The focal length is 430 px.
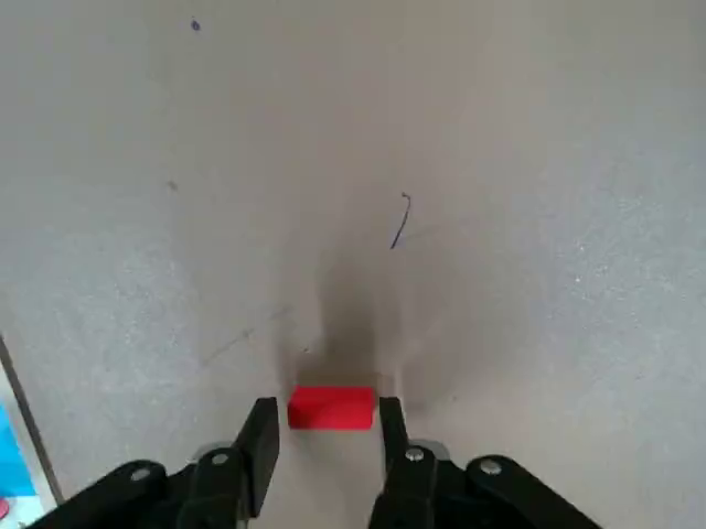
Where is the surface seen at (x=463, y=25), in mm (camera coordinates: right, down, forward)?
(35, -78, 137)

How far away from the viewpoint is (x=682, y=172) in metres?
0.14

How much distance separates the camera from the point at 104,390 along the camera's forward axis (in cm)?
17.5

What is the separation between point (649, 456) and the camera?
162 millimetres

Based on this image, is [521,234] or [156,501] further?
[521,234]

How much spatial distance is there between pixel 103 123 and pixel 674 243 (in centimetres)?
20.5

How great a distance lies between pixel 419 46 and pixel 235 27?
6.2 centimetres

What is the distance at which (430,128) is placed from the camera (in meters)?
0.14

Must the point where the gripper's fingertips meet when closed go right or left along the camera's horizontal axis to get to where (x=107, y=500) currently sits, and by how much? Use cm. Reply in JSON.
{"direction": "left", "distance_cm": 4.5}

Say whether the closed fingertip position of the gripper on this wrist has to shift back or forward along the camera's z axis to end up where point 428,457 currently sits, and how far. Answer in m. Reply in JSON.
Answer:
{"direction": "back", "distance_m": 0.051}

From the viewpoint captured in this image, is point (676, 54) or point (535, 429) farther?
point (535, 429)

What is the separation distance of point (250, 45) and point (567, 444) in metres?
0.19

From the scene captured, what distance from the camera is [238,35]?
0.14m

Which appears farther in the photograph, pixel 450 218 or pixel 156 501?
pixel 450 218

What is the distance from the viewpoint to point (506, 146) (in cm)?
14.3

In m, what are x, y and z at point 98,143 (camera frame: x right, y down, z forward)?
(-0.093, -0.045, 0.154)

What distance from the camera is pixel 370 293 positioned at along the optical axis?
157 mm

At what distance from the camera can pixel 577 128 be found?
14.1cm

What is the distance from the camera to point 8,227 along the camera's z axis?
16.3cm

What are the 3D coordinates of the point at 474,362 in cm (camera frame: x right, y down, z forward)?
(4.5, 3.6, 16.0)

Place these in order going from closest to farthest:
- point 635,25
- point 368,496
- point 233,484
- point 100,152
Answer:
1. point 233,484
2. point 635,25
3. point 100,152
4. point 368,496

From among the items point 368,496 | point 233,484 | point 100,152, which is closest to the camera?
point 233,484

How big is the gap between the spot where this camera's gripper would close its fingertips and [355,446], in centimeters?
2.5

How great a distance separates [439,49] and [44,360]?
0.635ft

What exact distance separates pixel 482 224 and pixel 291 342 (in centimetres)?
8.3

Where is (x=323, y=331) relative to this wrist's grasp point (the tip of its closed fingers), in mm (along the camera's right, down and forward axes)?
(-3, -30, 6)

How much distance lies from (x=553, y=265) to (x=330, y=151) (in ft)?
0.29
